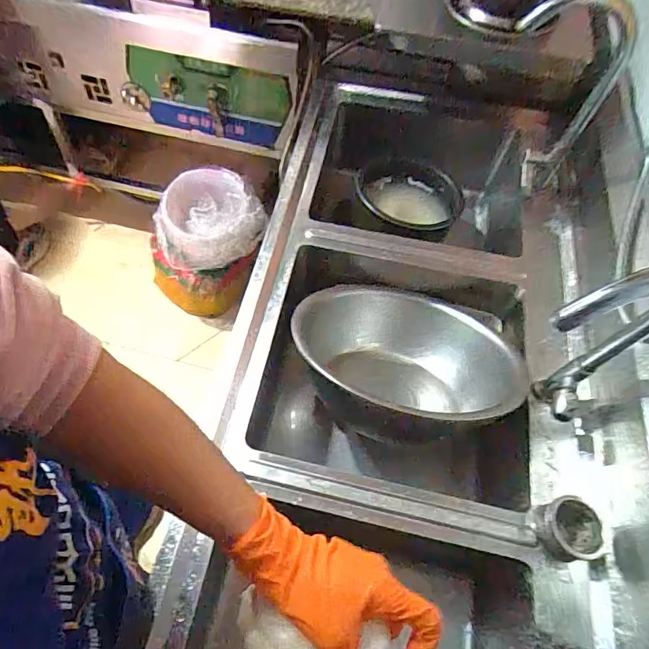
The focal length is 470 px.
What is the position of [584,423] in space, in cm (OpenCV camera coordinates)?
(38.0, 14.8, 73.8)

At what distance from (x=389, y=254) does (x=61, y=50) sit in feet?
3.81

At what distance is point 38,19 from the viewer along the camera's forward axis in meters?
1.27

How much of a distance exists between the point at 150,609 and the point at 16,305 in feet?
1.43

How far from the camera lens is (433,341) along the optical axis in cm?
94.8

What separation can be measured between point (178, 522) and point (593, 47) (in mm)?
1148

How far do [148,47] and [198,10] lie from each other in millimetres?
182

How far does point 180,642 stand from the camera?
52.4 cm

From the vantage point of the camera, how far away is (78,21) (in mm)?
1228

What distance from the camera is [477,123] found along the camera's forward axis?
1.21 metres

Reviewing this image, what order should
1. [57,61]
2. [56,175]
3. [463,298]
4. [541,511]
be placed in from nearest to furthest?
[541,511], [463,298], [57,61], [56,175]

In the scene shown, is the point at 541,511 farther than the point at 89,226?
No

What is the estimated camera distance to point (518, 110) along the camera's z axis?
116.3 centimetres

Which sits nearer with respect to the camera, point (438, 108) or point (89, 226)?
point (438, 108)

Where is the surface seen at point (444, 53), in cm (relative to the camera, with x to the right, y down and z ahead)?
(25.1, -58.0, 107.5)

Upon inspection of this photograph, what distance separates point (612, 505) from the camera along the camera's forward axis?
70.1cm

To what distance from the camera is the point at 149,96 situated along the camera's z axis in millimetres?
1387

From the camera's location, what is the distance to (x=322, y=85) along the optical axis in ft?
4.04

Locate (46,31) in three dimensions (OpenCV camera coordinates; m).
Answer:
(-0.777, -0.815, 1.286)

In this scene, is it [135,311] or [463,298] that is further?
[135,311]

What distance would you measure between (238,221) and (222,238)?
0.246 ft

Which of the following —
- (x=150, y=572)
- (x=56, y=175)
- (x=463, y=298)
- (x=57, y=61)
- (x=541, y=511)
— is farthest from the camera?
(x=56, y=175)

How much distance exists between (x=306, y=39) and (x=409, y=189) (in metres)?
0.44
